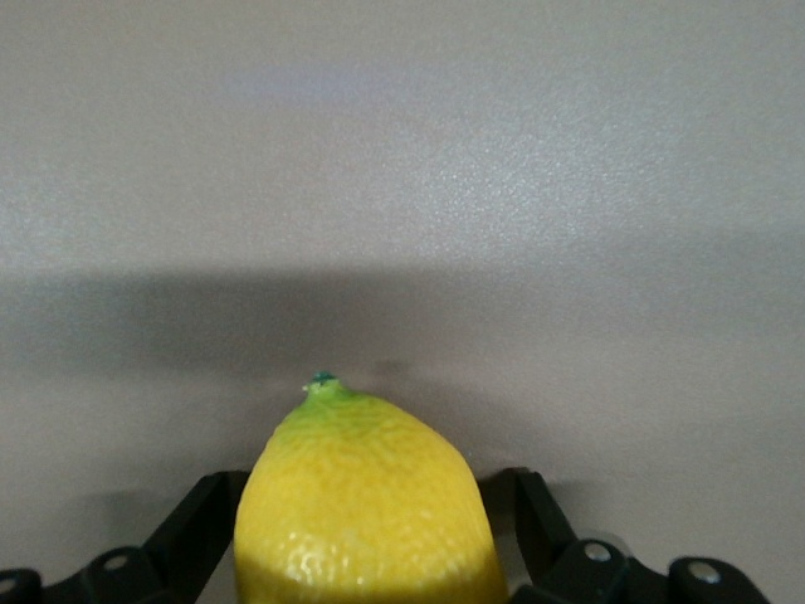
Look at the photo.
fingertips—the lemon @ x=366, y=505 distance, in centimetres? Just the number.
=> 7.1
